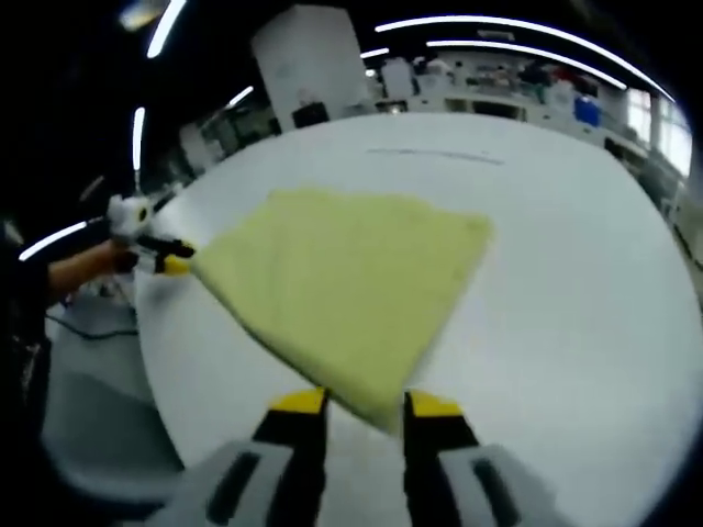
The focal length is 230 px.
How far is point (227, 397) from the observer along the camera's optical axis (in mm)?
148

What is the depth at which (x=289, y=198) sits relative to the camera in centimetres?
36.5

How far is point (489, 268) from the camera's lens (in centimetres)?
17.6

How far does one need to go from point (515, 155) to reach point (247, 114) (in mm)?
6191

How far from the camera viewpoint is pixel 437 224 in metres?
0.222

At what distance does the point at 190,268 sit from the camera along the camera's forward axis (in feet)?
0.997

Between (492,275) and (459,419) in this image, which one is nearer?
(459,419)

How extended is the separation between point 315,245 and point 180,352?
0.657ft

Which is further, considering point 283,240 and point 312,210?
point 312,210

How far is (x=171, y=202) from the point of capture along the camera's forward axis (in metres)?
1.058

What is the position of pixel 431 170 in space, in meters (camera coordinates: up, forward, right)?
(0.183, 0.326, 0.113)

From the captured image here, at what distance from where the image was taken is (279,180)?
0.476 metres

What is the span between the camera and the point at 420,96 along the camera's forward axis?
1.642 meters

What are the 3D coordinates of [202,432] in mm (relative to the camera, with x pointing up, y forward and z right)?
(-122, 128, -131)

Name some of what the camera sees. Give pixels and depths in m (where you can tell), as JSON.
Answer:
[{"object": "desk", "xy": [571, 286]}, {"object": "cloth", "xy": [346, 275], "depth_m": 0.204}]

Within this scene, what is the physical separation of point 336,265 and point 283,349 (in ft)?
0.302

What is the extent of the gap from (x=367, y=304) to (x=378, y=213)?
5.09 inches

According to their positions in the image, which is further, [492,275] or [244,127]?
[244,127]
